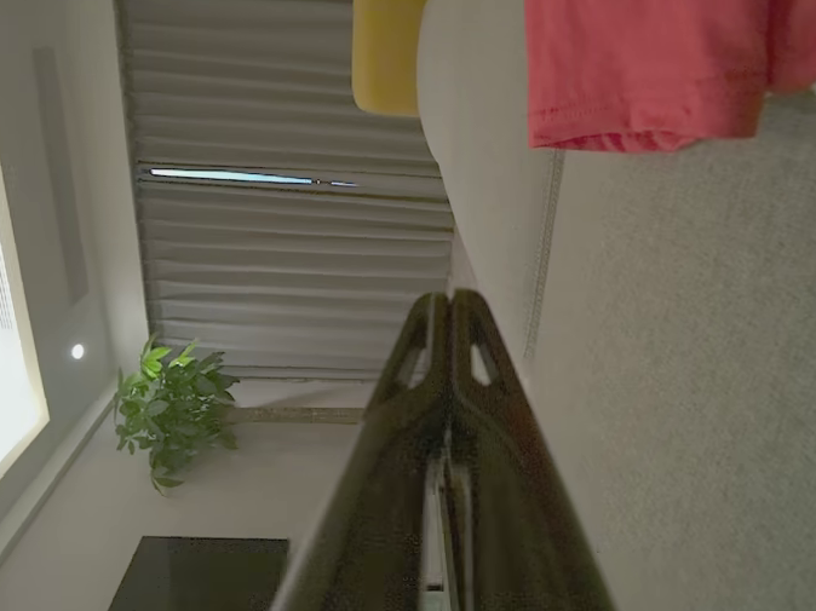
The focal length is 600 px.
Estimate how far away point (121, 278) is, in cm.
388.6
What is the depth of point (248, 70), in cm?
350.6
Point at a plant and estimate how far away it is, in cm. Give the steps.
Position in the image: (170, 399)
Edge pixels: (173, 487), (176, 355)
Apparent size = sqrt((176 - 173)^2 + (487 - 355)^2) = 132 px
Actual size: about 73.4 cm
Depth = focal length * actual size / apparent size = 600 * 73.4 / 132 = 333.6 cm
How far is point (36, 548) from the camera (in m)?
2.833
